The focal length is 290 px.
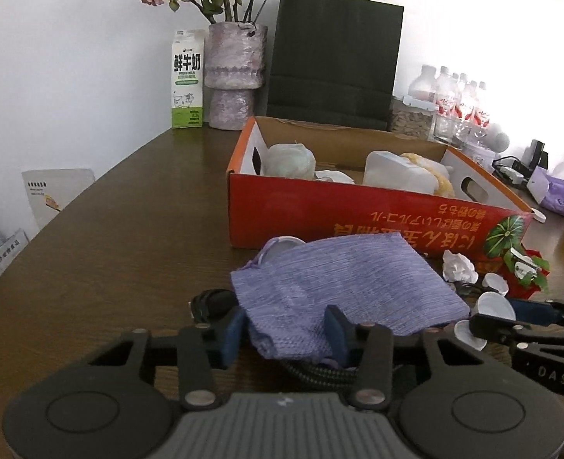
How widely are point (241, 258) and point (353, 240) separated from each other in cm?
9.8

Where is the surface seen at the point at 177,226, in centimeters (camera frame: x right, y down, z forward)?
(-10.6, -0.3, 28.1)

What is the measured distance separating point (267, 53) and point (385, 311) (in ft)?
1.970

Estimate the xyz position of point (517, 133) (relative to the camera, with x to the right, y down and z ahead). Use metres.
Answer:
(0.696, -0.295, 0.613)

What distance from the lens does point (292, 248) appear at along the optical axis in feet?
0.664

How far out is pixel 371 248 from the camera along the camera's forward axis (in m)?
0.200

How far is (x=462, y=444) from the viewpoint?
0.117ft

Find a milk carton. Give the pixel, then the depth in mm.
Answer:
[188, 86], 559 mm

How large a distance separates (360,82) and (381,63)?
6.0 cm

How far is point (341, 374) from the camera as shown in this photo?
123mm

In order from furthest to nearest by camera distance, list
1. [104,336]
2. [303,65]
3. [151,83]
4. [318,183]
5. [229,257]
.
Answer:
[151,83], [303,65], [229,257], [318,183], [104,336]

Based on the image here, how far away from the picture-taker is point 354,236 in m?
0.210

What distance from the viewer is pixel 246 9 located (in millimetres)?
481

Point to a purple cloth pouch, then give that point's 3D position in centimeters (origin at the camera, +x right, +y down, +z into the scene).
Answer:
(347, 288), at (3.9, 3.6, 16.9)

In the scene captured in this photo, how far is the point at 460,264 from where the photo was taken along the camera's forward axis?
0.227m

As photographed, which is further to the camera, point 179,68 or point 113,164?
point 113,164

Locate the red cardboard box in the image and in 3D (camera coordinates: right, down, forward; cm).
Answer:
[366, 222], at (7.1, -0.6, 23.6)

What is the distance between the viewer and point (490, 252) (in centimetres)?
25.8

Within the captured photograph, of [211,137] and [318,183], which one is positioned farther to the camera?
[211,137]

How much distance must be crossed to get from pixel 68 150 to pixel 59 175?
113mm
